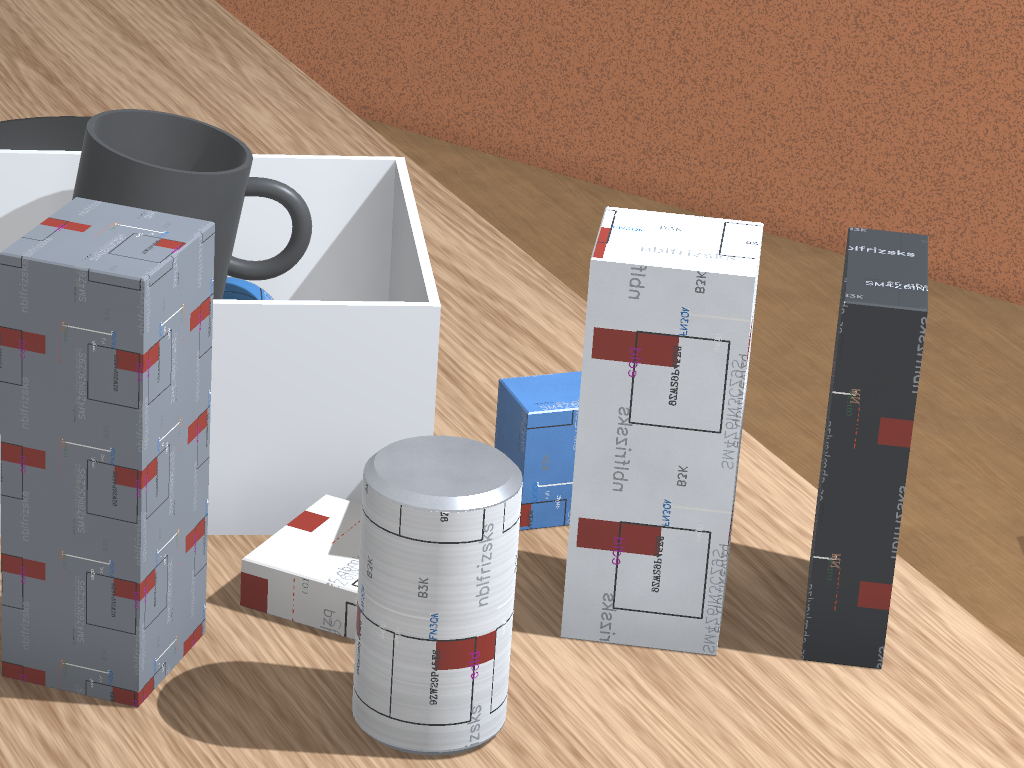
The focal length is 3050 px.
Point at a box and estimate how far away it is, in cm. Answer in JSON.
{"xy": [866, 446], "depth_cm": 133.3}
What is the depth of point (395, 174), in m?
1.595
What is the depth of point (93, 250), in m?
1.248
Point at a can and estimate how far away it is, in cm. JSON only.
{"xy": [436, 593], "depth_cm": 124.8}
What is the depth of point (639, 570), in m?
1.365
